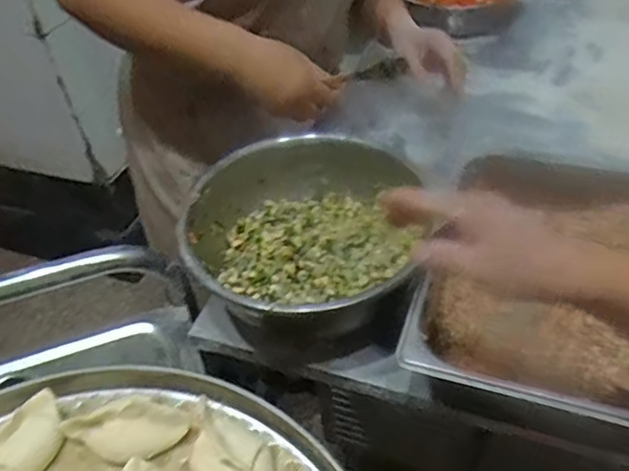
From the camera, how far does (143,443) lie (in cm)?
49.8

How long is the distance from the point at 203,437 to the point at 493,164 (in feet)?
1.408

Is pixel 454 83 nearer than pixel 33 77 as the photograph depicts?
Yes

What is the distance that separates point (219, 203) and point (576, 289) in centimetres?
43.2

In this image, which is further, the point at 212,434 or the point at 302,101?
the point at 302,101

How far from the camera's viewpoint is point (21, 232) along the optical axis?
6.697ft

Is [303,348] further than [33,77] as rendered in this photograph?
No

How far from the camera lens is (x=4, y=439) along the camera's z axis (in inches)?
19.27

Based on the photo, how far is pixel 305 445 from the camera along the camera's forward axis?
482mm

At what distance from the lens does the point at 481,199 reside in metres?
0.398

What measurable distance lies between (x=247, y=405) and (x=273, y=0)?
1.564 ft

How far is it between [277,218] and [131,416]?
0.312 m

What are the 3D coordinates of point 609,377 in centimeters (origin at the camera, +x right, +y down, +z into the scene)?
(27.5, 13.2, 54.3)

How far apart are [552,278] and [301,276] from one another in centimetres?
31.0

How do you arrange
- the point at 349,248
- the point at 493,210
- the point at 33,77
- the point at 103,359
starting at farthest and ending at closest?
1. the point at 33,77
2. the point at 103,359
3. the point at 349,248
4. the point at 493,210

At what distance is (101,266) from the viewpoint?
0.646 meters

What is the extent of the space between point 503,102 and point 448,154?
5.24 inches

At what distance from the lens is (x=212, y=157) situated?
0.821 metres

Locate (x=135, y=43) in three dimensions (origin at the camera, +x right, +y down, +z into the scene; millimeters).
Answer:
(-218, -234, 710)

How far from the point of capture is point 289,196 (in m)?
0.749

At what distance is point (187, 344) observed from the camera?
676 mm

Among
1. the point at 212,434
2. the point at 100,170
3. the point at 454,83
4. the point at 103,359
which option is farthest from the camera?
the point at 100,170

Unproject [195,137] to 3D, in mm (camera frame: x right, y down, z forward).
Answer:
(-165, -136, 809)
